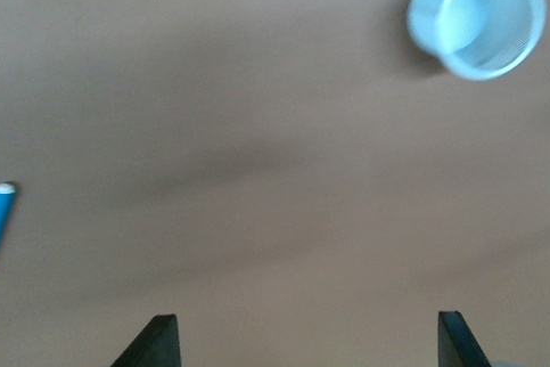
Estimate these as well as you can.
Where is the light blue cup relative to my fingertips, in my own frame?
1. left 6.1 in, up 6.6 in, forward 11.8 in
2. right 6.1 in, down 6.6 in, forward 11.8 in
3. left 6.1 in, down 6.6 in, forward 11.8 in
4. right 6.1 in, up 6.6 in, forward 11.8 in
4
Left or right of the claw is the blue marker?
1. left
2. right
1
Ignoring left-right and up-down, how far ahead of the fingers along the approach axis is the blue marker?
1. 18.5 in
2. 11.4 in
3. 7.1 in
2
